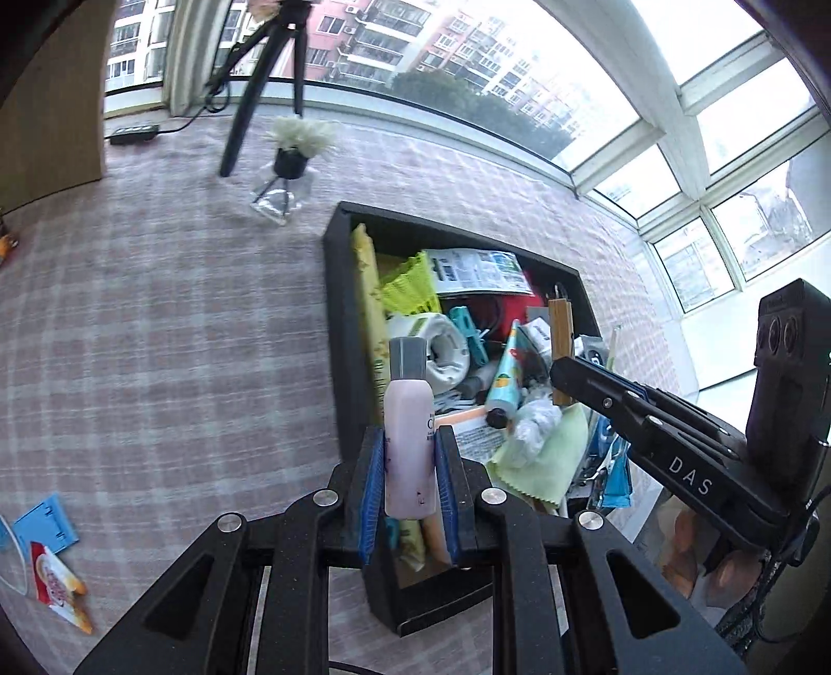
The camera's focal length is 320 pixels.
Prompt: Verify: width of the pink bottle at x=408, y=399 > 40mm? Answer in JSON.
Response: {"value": false}

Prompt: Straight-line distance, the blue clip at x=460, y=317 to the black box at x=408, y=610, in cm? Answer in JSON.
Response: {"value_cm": 23.0}

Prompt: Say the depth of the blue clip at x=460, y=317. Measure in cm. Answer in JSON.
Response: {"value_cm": 26.4}

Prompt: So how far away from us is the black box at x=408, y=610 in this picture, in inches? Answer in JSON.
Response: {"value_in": 6.4}

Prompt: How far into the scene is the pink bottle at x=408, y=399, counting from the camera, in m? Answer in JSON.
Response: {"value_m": 0.118}

